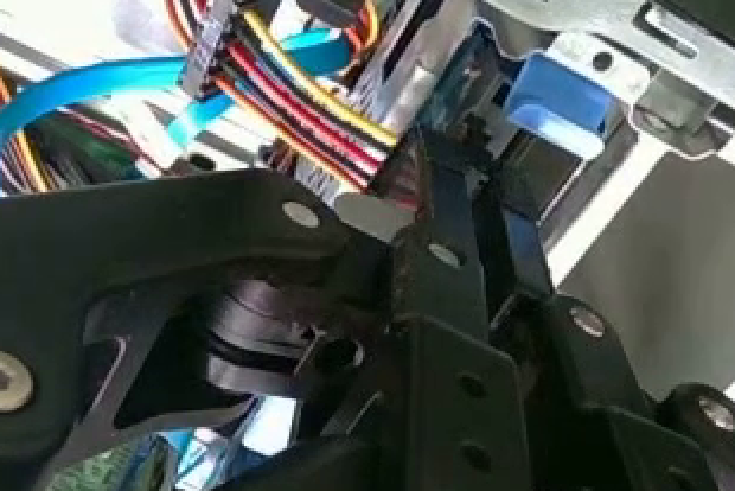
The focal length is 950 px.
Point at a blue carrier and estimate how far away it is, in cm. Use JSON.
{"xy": [551, 110], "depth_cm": 14.9}
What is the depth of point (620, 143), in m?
0.163
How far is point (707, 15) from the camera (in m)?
0.127
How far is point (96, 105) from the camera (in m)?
0.267
